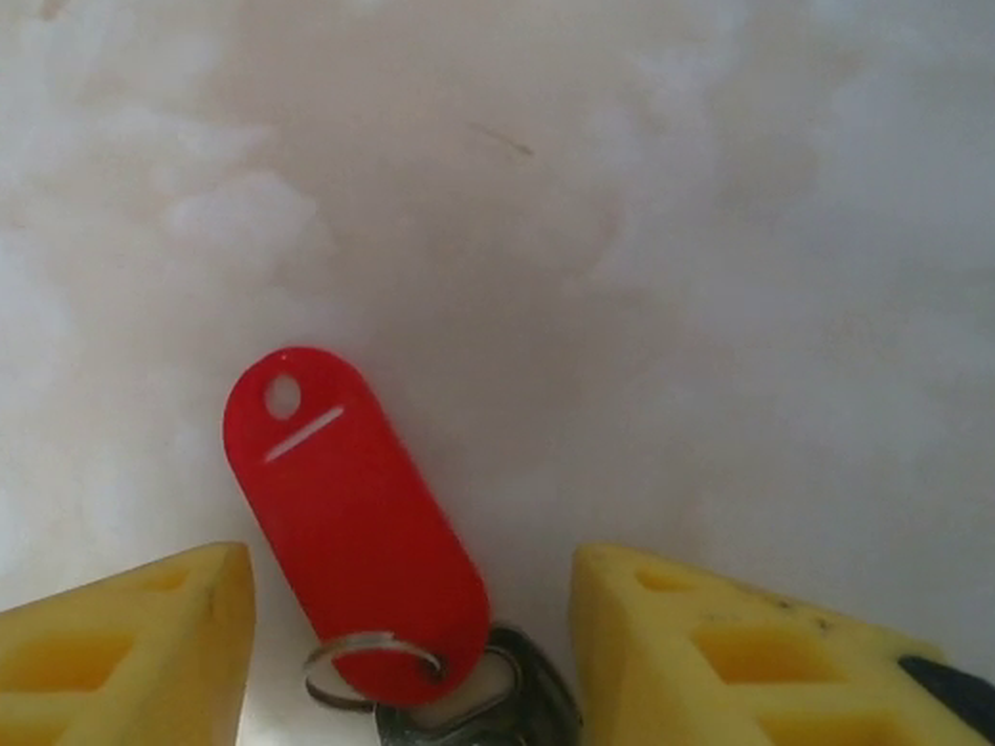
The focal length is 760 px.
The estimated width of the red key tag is 2.1 cm.
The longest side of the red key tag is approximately 4.8 cm.
